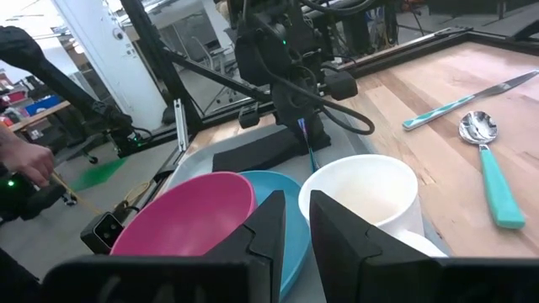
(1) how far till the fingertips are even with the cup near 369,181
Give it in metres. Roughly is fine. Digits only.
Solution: 0.12
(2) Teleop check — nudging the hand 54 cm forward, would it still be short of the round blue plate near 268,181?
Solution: No.
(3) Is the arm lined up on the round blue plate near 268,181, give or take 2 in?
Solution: No.
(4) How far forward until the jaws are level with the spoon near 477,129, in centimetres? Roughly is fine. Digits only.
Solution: 24
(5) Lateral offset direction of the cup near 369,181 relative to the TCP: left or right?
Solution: right
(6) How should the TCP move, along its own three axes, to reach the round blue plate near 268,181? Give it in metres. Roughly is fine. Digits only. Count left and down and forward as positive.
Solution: (0.01, 0.12, 0.25)
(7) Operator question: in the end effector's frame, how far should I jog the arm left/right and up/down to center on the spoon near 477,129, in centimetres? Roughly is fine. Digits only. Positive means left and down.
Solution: (-25, 4)
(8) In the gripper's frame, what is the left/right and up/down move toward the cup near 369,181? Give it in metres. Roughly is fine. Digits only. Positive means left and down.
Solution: (-0.08, 0.05)
